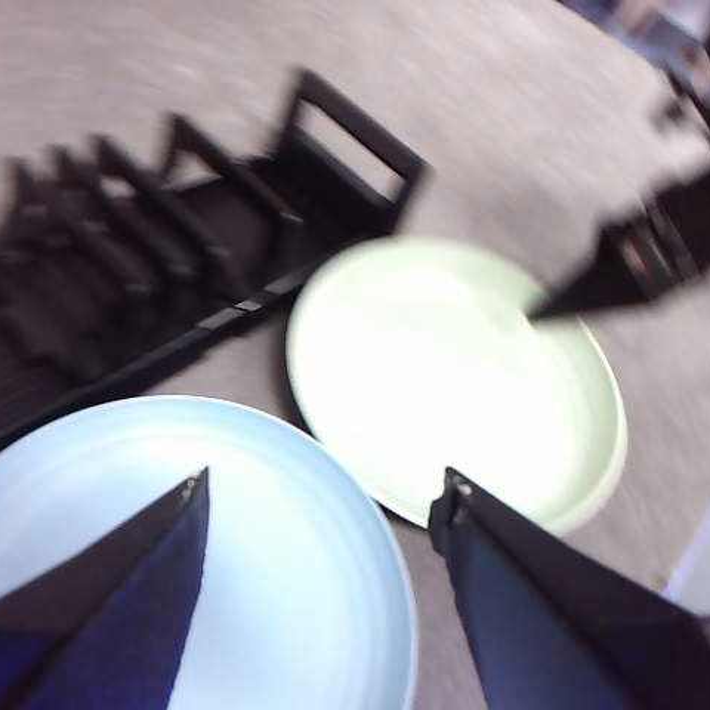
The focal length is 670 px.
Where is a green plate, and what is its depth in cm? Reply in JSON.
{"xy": [422, 370], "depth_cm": 41.7}
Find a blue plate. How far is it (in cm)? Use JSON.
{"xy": [303, 617], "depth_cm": 30.6}
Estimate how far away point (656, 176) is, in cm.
65.1
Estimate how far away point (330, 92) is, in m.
0.448
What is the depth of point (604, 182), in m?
0.618
